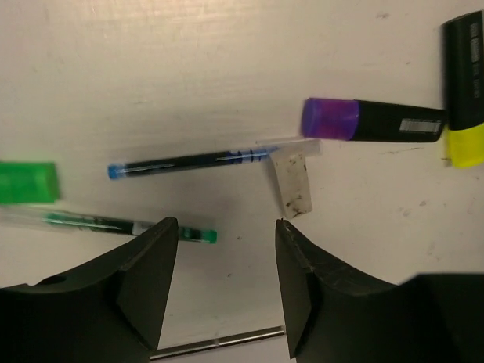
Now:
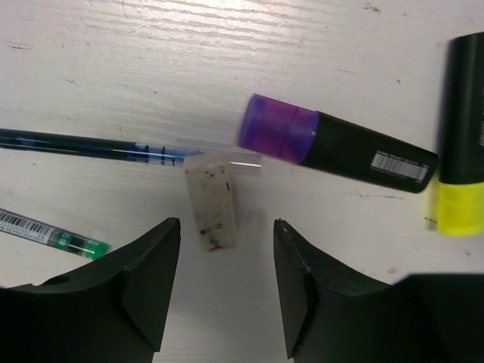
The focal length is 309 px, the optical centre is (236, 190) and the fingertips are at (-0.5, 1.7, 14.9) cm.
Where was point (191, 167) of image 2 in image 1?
[279, 160]
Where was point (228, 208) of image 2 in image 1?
[305, 182]
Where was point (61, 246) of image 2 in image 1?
[186, 238]
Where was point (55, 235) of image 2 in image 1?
[181, 231]
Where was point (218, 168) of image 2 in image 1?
[298, 156]
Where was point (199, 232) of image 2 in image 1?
[285, 205]
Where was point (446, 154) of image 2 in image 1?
[451, 109]
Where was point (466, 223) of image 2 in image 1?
[473, 156]
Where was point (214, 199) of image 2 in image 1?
[296, 178]
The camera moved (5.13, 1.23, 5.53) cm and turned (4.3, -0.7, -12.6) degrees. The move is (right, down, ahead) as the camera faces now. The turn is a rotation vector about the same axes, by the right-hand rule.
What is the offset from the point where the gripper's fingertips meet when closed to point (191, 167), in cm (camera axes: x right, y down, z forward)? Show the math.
Same point in image 1: (279, 160)
Lens distortion: small
With the camera's turn undone = (279, 160) rotated by (-4.3, 0.7, 12.6) degrees = (286, 194)
Shift in x = 286 - 191 = 95 px
Pixels from centre = 286 - 236 = 50 px
Depth = (focal length × move right - pixels from centre × move ahead) / shift = (309 × 5.13 - 50 × 5.53) / 95 = (1585.17 - 276.5) / 95 = 1308.67 / 95 = 13.8 cm
Right of the camera = (x - centre x) × depth / focal length = (191 - 236) × 13.8 / 309 = -2.0 cm
Down from the camera = (y - centre y) × depth / focal length = (167 - 190) × 13.8 / 309 = -1.0 cm
Offset = (right, down, depth) - fingertips = (-2.0, -1.0, 13.8) - (-0.5, 1.7, 14.9) = (-1.5, -2.7, -1.1) cm
If I closed now, would that point be between the fingertips? no
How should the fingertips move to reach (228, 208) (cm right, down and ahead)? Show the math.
Same point in image 1: (305, 182)
Lens distortion: small
With the camera's turn undone = (305, 182) rotated by (-4.3, 0.7, 12.6) degrees = (307, 221)
Shift in x = 307 - 228 = 79 px
Pixels from centre = 307 - 236 = 71 px
Depth = (focal length × move right - pixels from centre × move ahead) / shift = (309 × 5.13 - 71 × 5.53) / 79 = (1585.17 - 392.63) / 79 = 1192.54 / 79 = 15.1 cm
Right of the camera = (x - centre x) × depth / focal length = (228 - 236) × 15.1 / 309 = -0.4 cm
Down from the camera = (y - centre y) × depth / focal length = (208 - 190) × 15.1 / 309 = 0.9 cm
Offset = (right, down, depth) - fingertips = (-0.4, 0.9, 15.1) - (-0.5, 1.7, 14.9) = (0.1, -0.8, 0.2) cm
If I closed now, would that point be between the fingertips? maybe
